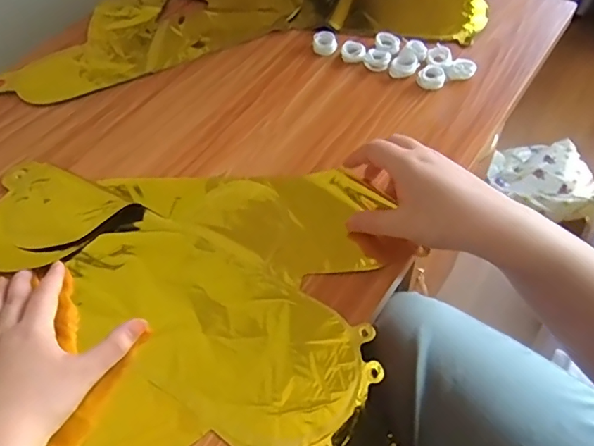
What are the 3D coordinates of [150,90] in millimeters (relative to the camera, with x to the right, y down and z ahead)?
(-169, -153, 566)

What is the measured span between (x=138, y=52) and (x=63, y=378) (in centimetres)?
42.2

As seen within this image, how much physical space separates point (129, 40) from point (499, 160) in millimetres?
1116

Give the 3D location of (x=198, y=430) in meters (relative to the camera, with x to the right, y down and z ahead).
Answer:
(-0.070, 0.146, 0.347)

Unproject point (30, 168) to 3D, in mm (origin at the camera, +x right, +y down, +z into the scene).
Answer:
(-275, -57, 505)

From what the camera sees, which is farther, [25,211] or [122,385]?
[25,211]

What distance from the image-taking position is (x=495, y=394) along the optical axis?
50.6 cm

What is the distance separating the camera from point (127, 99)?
1.848 feet

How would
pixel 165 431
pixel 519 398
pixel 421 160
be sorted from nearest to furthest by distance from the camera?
1. pixel 165 431
2. pixel 421 160
3. pixel 519 398

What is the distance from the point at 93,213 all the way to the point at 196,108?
165 millimetres

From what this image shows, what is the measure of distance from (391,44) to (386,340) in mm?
352

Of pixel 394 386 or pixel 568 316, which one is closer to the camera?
pixel 568 316

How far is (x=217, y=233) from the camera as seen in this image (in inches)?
17.42

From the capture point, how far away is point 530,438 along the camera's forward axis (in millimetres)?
482

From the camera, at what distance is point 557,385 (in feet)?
1.687

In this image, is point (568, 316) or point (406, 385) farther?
point (406, 385)

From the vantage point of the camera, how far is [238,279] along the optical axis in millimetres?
415

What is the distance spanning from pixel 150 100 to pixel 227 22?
6.55 inches

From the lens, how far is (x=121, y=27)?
0.648 meters

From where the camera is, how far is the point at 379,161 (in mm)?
409

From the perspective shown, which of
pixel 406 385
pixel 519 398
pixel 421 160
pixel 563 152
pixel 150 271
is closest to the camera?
pixel 421 160

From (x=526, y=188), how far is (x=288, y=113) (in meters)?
1.003

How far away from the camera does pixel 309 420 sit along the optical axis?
347 millimetres
